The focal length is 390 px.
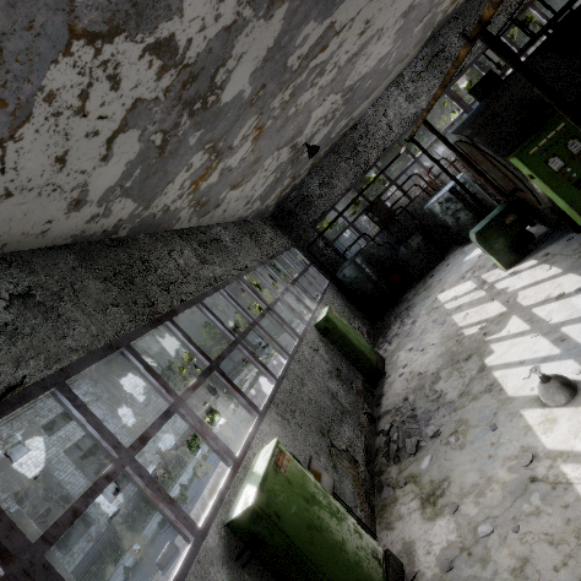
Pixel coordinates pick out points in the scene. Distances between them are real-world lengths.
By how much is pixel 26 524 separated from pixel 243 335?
19.4 ft

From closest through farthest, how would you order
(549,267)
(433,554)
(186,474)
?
1. (433,554)
2. (549,267)
3. (186,474)

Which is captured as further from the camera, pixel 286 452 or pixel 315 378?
pixel 315 378

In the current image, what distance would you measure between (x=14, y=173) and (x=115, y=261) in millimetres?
2790

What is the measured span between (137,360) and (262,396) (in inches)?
833

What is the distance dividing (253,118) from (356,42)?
3.63 metres

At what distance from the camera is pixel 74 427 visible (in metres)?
29.8

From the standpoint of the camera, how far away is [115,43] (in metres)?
3.77

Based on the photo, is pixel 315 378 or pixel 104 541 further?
pixel 104 541

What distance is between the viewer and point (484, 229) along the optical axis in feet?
36.2

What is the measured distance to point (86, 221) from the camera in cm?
596

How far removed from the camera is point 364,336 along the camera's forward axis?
51.0ft

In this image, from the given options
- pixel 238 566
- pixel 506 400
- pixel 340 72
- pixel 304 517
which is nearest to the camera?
pixel 238 566

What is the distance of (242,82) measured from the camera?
6.50 metres

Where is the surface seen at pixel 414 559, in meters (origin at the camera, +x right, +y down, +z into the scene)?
(1.69, 3.71, 5.74)

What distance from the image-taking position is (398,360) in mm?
12051

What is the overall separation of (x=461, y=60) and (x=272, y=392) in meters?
6.26

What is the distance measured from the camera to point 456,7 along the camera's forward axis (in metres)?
15.4

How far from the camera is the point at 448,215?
634 inches

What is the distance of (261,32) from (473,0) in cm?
1478

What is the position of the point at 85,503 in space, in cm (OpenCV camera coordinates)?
(-195, 201, 363)

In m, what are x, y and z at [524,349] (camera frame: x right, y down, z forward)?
(4.28, 1.08, 7.70)

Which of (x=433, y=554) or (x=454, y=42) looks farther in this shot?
(x=454, y=42)
